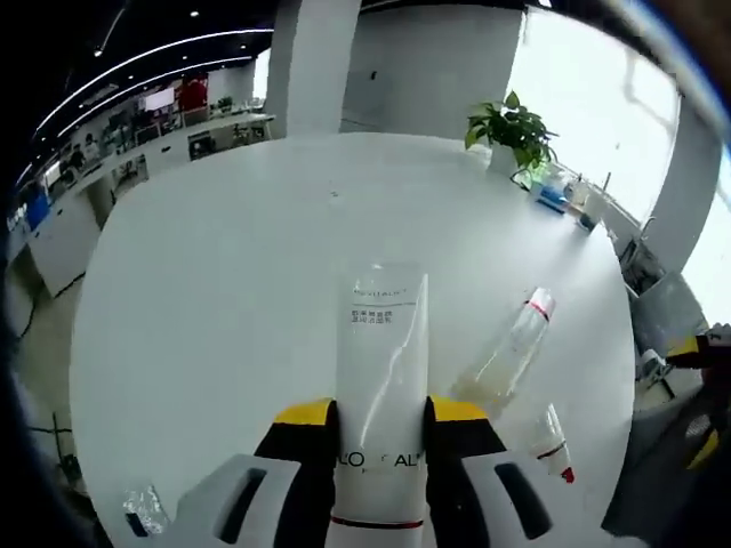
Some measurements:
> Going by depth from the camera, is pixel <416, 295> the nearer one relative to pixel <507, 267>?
Yep.
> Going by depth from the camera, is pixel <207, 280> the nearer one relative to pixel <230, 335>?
Nope.
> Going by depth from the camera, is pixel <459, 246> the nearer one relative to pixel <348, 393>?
Nope.
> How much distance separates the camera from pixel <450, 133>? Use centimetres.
Approx. 207.5cm.
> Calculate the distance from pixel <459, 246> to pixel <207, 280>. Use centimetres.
Approx. 32.1cm.
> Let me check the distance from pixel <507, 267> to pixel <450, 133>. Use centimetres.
Approx. 246.3cm.
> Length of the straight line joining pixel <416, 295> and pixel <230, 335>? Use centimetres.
Approx. 15.6cm.
